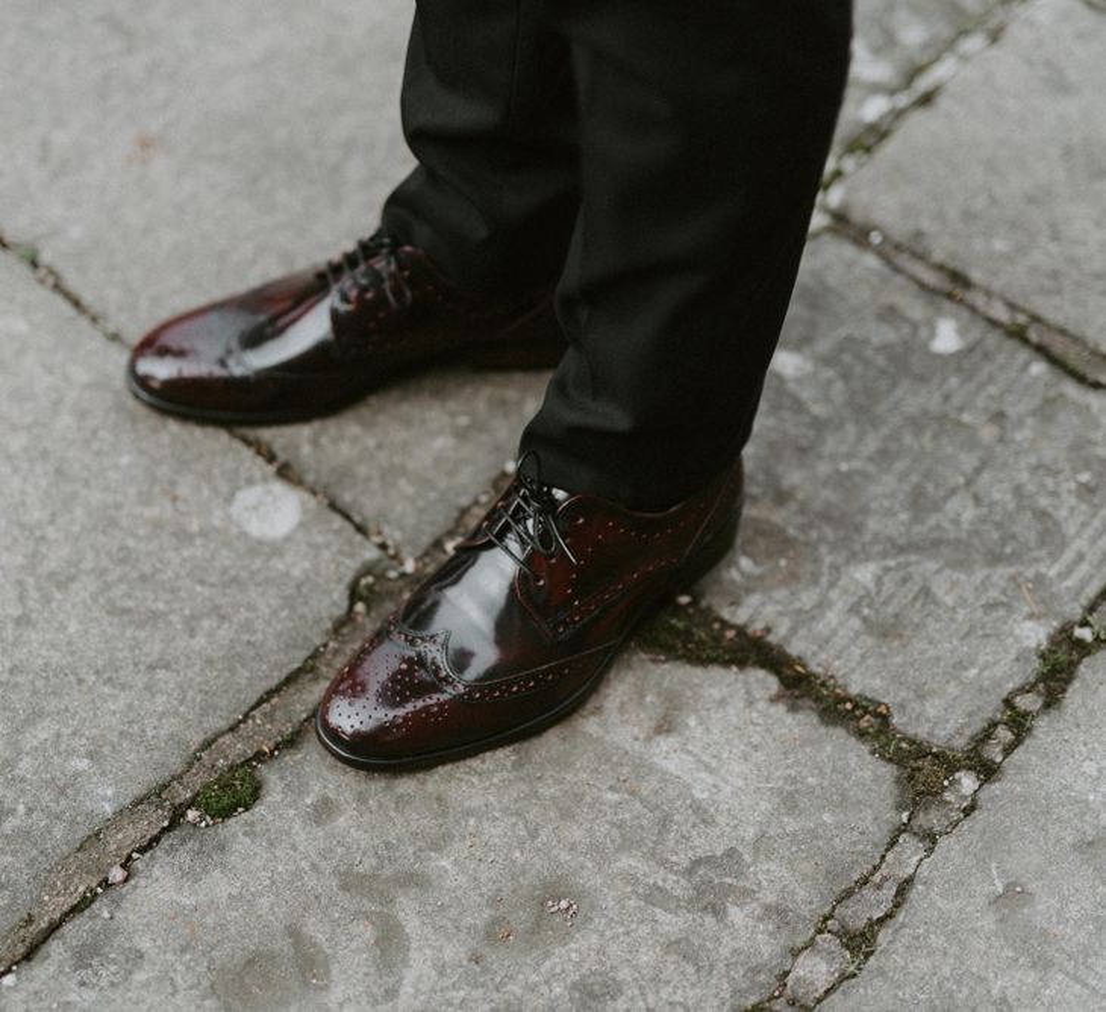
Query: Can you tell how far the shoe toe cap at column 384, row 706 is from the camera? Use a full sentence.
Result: From the lens, the shoe toe cap at column 384, row 706 is about 1122 mm away.
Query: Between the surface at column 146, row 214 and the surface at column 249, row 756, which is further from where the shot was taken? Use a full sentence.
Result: Looking at the surface at column 249, row 756 and the surface at column 146, row 214, the one further back is the surface at column 146, row 214.
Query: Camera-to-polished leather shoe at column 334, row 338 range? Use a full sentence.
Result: The image puts the polished leather shoe at column 334, row 338 at a depth of 1263 mm.
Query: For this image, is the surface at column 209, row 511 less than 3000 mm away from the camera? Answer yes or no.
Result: Yes
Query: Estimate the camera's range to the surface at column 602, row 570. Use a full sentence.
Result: The camera sees the surface at column 602, row 570 at a depth of 1138 mm.
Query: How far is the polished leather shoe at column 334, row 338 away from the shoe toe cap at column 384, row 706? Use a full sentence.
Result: The estimated distance from the shoe toe cap at column 384, row 706 to the polished leather shoe at column 334, row 338 is 266 mm.
